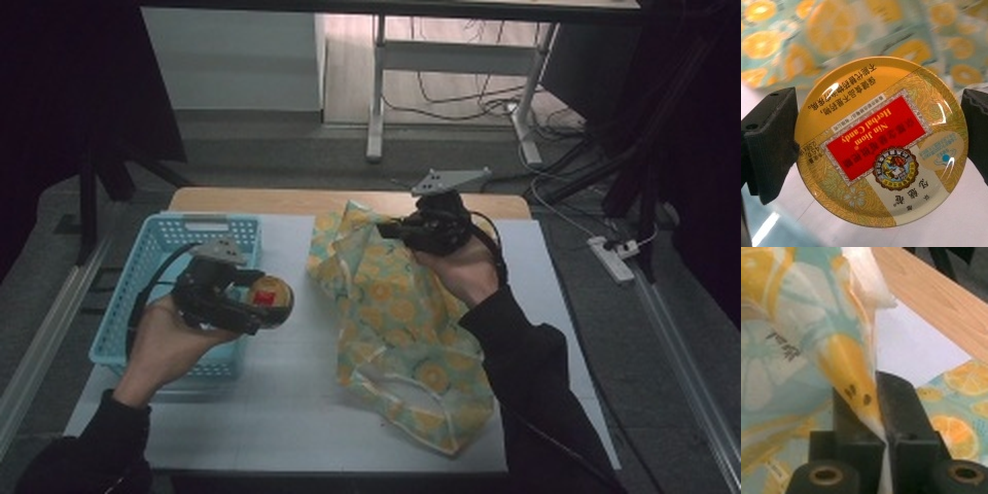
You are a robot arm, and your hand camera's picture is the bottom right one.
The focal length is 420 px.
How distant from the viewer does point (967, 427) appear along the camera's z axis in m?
0.365

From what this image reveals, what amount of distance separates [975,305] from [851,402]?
0.451 metres

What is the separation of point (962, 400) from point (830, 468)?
0.324 m

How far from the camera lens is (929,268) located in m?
0.564

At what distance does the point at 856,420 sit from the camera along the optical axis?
8.8 centimetres

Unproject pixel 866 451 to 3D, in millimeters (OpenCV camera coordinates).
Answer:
(0, 15, 79)

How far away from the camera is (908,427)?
0.083 meters

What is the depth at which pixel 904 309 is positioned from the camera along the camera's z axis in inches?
18.92

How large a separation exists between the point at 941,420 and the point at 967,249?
1.119 meters

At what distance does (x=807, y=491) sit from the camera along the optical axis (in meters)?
0.066

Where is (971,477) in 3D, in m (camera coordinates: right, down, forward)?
(0.019, 0.019, 0.073)

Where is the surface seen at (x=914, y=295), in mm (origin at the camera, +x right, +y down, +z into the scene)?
(60, -91, 518)

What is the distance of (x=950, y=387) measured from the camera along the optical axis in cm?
39.2

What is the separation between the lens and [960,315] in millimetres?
496

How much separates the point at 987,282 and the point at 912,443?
1.612 meters

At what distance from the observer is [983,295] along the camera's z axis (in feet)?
5.031

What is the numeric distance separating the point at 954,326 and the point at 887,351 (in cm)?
9.7
